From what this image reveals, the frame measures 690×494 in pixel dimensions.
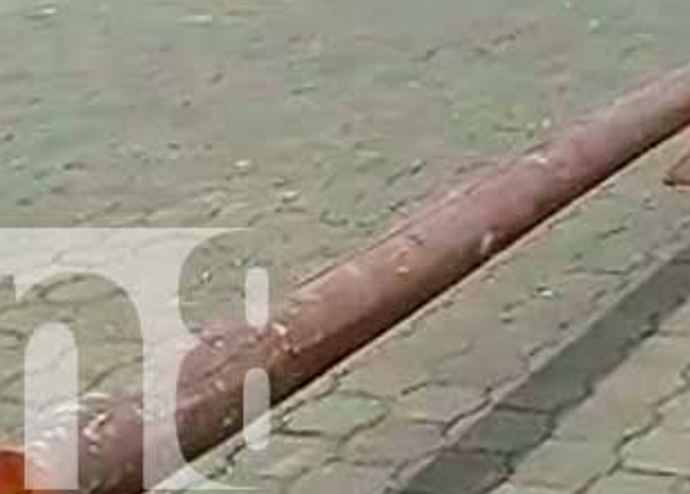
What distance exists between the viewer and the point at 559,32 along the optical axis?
10743 mm

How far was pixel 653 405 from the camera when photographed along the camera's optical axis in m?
4.90

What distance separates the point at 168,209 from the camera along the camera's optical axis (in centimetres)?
712

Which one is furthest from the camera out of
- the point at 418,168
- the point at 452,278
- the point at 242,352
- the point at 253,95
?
the point at 253,95

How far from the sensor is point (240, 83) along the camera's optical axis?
9.73 meters

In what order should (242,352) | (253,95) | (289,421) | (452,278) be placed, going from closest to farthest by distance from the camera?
(242,352) < (452,278) < (289,421) < (253,95)

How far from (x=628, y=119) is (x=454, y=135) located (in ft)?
9.06

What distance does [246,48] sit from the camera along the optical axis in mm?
10913

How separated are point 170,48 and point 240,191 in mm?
3922

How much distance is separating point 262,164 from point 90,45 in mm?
3899

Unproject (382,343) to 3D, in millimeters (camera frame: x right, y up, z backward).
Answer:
(106, -270, -5451)

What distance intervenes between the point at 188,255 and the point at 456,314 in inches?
46.3

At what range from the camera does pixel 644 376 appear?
5115mm

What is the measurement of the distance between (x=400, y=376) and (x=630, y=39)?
18.2 feet

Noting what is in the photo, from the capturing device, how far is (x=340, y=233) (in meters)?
6.69

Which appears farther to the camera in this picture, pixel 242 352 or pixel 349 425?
pixel 349 425

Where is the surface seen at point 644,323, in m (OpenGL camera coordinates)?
(0.85, -0.21, -5.55)

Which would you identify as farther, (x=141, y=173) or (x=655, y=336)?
(x=141, y=173)

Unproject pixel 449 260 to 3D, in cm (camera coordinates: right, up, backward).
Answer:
(22, -3, -412)

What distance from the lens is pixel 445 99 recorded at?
899 cm

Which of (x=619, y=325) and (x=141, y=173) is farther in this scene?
(x=141, y=173)

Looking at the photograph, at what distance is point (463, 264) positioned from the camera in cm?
420

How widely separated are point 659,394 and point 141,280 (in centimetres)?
192
